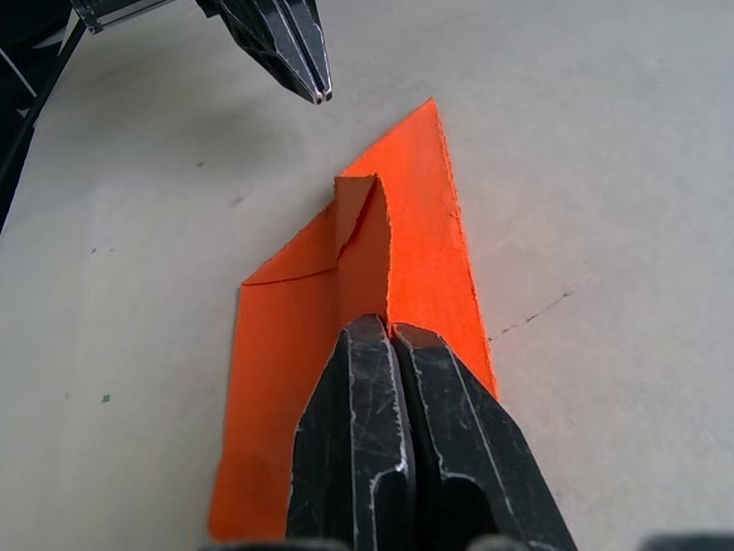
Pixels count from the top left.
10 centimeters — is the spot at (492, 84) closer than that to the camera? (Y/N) N
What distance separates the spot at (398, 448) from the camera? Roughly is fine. It's about 6 centimeters away.
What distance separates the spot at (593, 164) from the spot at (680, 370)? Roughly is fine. Just about 7 centimeters.
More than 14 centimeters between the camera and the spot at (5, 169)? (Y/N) Y
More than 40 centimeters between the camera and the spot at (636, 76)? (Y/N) N
